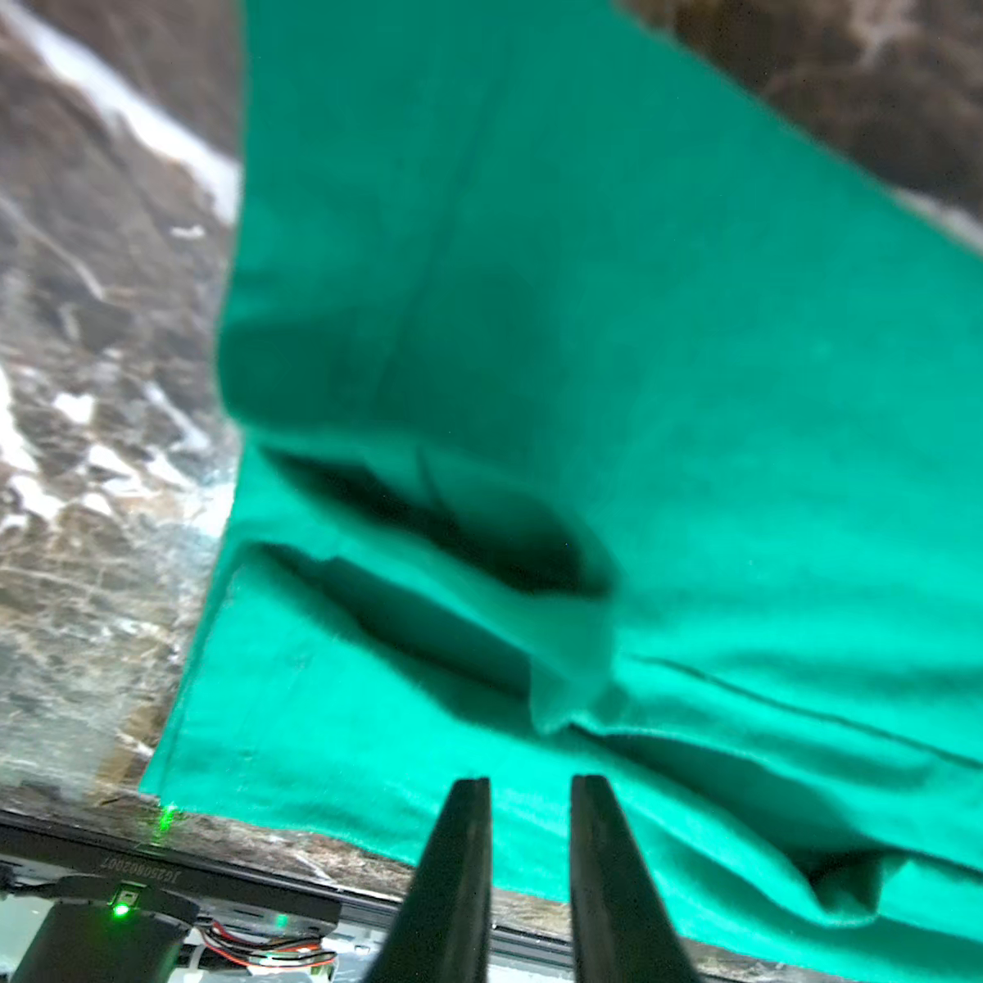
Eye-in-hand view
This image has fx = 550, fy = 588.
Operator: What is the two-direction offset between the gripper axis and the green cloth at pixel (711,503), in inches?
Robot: Move 1.2 in to the right and 1.8 in up.
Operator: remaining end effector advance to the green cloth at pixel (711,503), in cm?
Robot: Around 1.7 cm forward.
